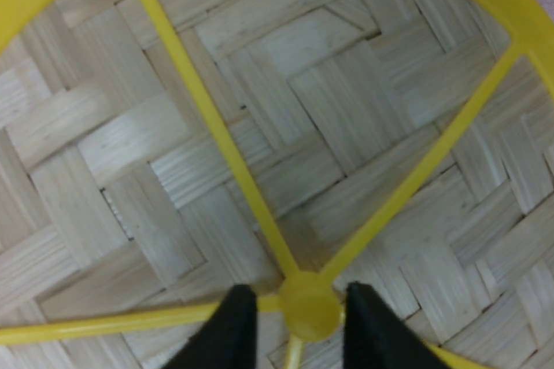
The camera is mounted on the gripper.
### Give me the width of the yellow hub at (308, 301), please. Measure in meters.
~0.013 meters

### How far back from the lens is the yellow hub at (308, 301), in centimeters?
~12.5 centimeters

